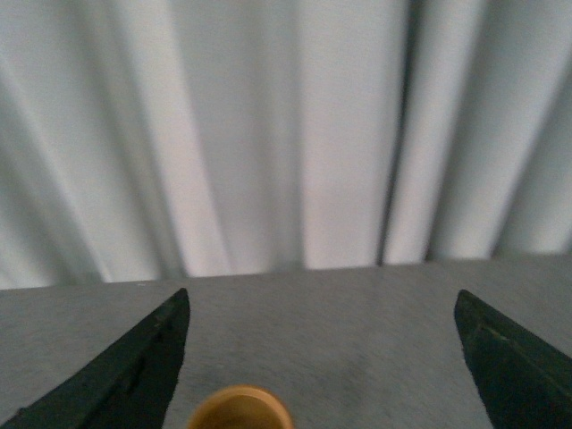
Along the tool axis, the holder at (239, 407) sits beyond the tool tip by 9 centimeters.
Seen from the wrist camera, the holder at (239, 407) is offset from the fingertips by 5 centimeters left.
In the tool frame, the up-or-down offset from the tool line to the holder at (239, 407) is 20 centimeters down.
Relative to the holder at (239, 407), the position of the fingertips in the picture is higher.
